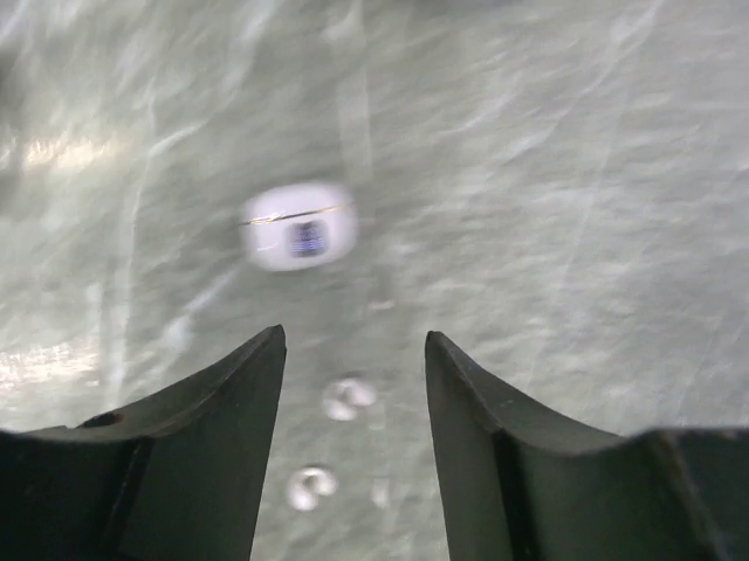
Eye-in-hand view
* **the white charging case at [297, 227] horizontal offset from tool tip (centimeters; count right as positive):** -3.4
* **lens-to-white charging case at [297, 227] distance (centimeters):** 23.5
